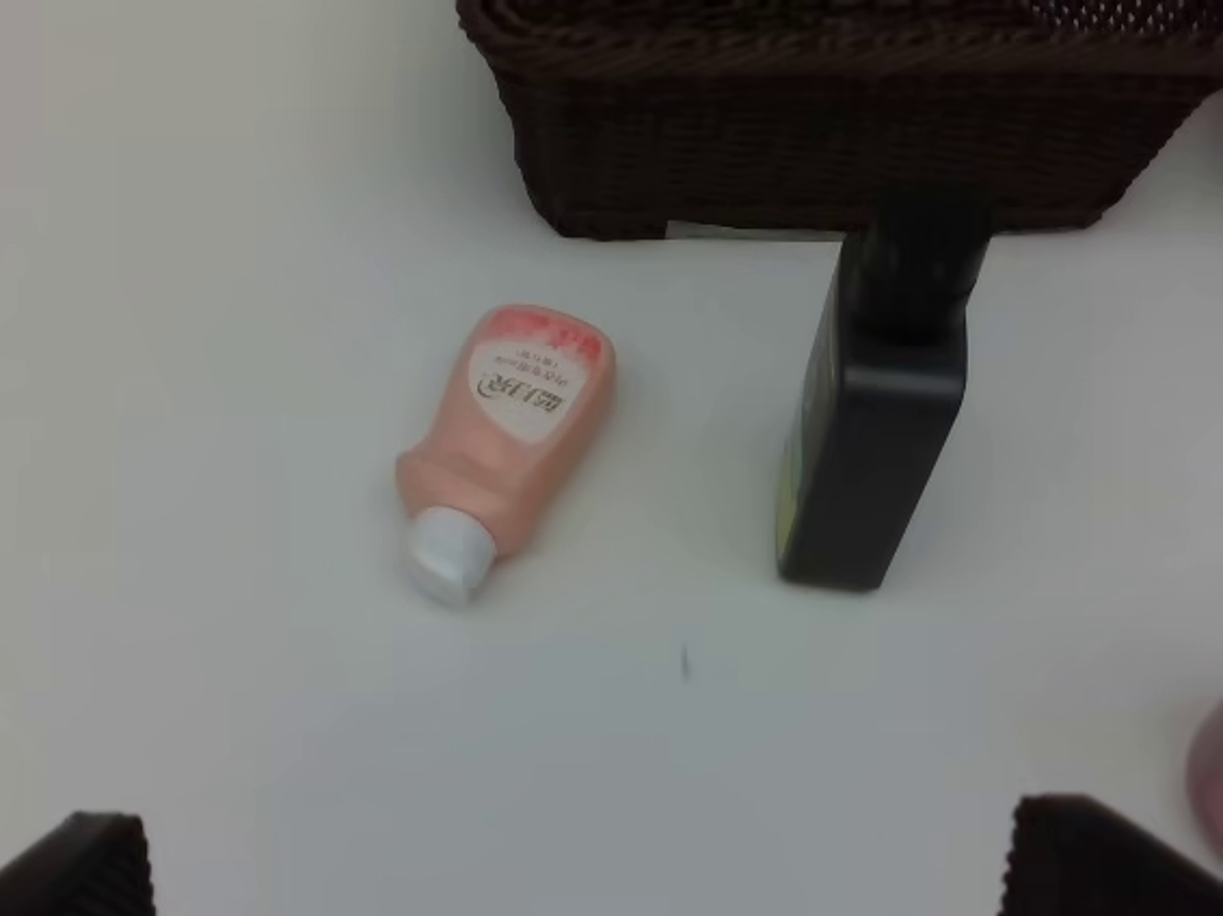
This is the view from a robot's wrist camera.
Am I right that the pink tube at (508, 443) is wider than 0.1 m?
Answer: no
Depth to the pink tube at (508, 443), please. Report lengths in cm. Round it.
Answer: approximately 43 cm
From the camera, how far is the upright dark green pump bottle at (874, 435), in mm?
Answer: approximately 360 mm
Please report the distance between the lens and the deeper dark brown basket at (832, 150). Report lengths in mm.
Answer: approximately 487 mm
